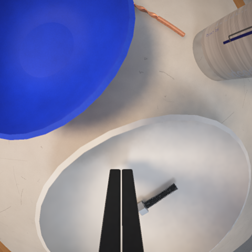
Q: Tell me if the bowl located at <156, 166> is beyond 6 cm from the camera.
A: yes
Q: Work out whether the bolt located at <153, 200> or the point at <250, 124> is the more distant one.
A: point at <250, 124>
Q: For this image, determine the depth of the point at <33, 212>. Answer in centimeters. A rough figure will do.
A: 12
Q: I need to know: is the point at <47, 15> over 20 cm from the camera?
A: no
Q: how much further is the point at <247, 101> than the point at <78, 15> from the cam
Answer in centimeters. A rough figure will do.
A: 5
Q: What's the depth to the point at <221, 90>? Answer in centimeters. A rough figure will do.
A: 13
